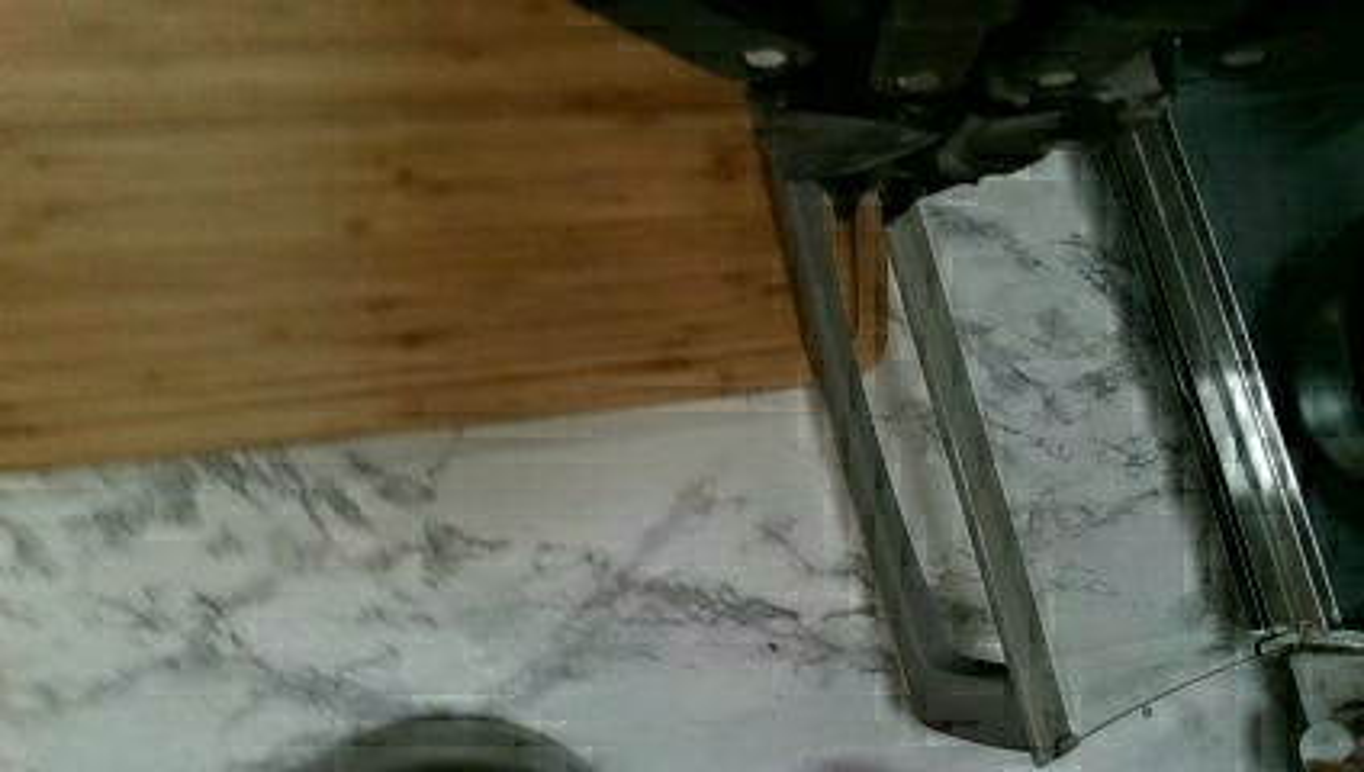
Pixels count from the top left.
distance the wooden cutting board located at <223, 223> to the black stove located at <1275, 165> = 49 cm
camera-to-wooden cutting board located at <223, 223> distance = 40 cm
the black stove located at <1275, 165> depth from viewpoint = 50 cm
